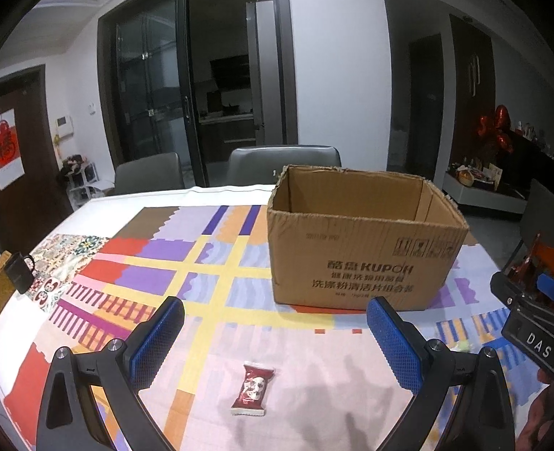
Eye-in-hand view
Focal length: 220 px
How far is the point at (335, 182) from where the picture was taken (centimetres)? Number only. 33.5
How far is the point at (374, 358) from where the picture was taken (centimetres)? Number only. 21.7
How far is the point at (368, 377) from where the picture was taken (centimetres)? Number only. 19.6
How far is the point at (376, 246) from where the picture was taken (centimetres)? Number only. 21.4
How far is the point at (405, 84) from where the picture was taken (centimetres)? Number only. 249.1
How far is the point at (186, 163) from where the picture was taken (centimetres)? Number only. 160.9
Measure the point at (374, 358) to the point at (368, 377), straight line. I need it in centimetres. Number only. 2.9
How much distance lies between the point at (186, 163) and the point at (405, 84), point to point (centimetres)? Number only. 330.1
